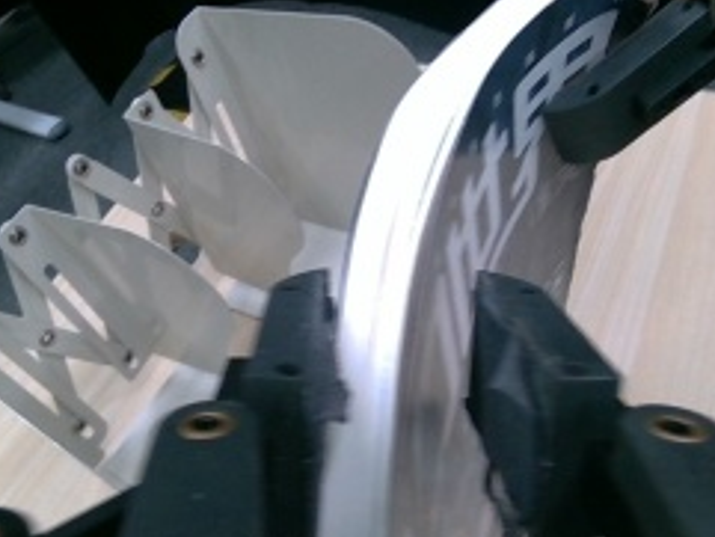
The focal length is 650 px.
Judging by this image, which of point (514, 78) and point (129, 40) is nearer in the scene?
point (514, 78)

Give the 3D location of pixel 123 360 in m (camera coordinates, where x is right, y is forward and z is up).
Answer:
(-0.141, 0.382, -0.055)

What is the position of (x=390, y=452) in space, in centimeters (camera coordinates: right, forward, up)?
(0.4, 8.2, -2.4)

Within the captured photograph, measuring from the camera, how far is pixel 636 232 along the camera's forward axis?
1.343 ft

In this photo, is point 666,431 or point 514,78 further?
point 514,78

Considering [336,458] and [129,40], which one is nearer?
[336,458]

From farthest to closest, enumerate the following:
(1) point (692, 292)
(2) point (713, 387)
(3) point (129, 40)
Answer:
(3) point (129, 40), (1) point (692, 292), (2) point (713, 387)

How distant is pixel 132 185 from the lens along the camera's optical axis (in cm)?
35.8

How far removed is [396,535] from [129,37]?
6.664 feet

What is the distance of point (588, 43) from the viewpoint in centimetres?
16.4

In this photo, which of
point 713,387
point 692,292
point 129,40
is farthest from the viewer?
point 129,40

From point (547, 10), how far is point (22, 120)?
1974mm

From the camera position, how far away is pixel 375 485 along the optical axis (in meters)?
0.081

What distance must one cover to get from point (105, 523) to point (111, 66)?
199.9 centimetres

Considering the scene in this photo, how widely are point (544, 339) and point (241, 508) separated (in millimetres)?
45

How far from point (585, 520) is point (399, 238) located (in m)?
0.044

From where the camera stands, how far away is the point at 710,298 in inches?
14.60

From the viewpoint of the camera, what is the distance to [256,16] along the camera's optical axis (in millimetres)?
341

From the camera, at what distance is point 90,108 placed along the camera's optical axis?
182.9 centimetres

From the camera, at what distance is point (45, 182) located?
1654mm

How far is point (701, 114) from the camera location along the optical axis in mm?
461

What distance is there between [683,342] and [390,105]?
8.18 inches

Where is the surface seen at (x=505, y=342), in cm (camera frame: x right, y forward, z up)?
(2.0, 8.8, -1.0)
